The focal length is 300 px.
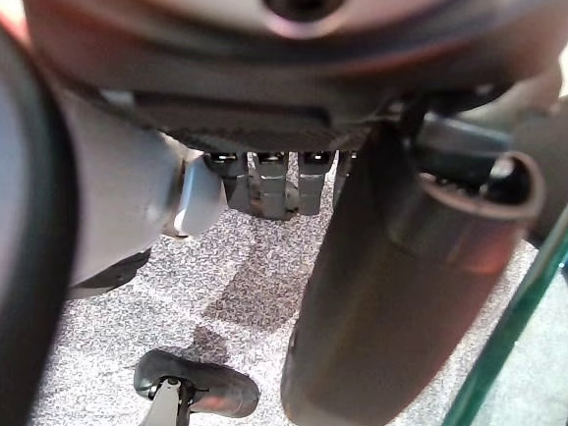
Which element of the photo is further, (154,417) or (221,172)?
(154,417)

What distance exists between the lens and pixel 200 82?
5.7 centimetres

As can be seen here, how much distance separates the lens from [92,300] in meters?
0.485

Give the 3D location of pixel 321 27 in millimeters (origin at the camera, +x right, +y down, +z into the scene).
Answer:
(6, -29, 49)

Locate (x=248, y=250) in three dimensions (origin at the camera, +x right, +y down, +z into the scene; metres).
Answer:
(-0.058, 0.062, 0.484)

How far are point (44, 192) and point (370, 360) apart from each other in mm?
77

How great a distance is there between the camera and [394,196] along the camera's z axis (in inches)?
2.12

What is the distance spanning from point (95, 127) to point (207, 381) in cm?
48.0

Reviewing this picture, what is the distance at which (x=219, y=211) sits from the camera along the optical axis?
0.514 ft

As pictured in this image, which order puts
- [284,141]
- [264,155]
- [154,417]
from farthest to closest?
[154,417] → [264,155] → [284,141]

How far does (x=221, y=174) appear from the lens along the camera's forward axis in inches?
5.30

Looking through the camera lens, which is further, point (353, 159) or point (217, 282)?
point (217, 282)

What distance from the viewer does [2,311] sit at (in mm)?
44

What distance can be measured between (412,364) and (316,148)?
0.205ft

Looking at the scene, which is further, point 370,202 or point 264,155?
point 264,155

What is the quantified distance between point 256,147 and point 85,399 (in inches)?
23.29

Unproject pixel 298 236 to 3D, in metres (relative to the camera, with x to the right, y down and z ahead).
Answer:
(0.023, 0.038, 0.484)

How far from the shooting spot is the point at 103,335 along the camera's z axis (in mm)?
480

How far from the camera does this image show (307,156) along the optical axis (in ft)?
0.379

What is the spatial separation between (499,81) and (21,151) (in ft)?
0.263

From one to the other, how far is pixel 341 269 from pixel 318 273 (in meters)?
0.012

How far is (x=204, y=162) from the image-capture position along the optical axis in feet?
0.406

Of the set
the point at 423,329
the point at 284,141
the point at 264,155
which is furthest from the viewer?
the point at 264,155
